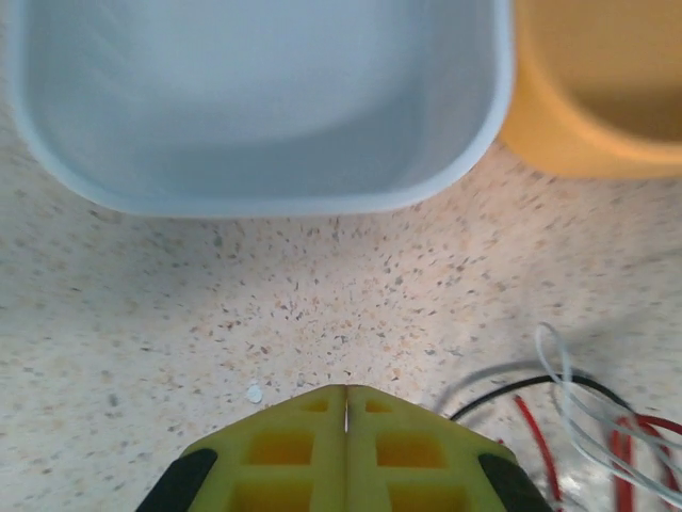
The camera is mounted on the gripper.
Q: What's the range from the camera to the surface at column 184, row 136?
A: 19.3 cm
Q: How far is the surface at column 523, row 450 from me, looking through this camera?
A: 18.5 cm
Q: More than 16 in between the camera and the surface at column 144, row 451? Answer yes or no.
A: no
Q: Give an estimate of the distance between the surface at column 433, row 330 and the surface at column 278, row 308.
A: 7.1 cm
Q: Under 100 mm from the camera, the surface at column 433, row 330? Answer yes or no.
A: no
